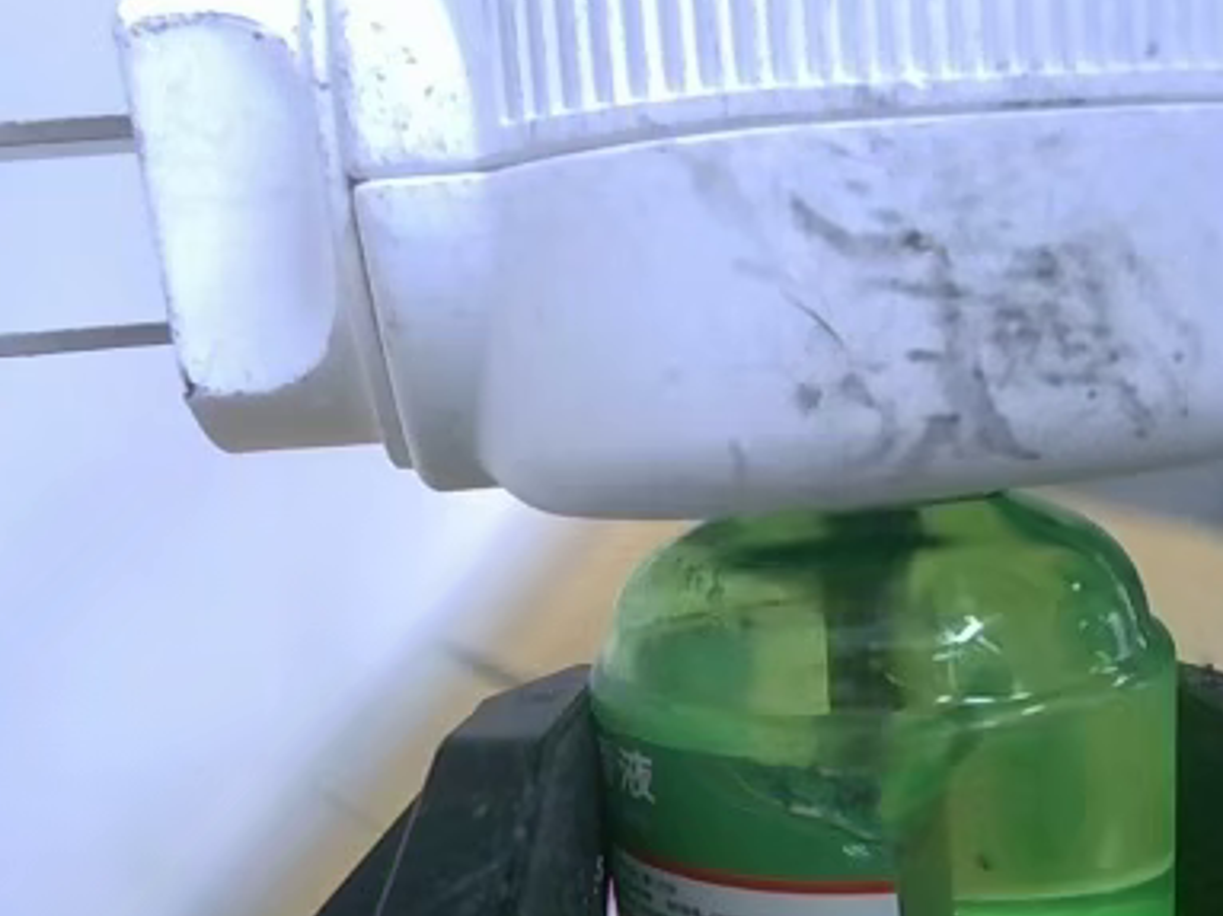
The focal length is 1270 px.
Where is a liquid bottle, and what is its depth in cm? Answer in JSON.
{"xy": [882, 809], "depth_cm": 7.4}
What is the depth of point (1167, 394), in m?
0.07
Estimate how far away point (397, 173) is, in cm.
6.2
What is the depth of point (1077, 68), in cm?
6.0
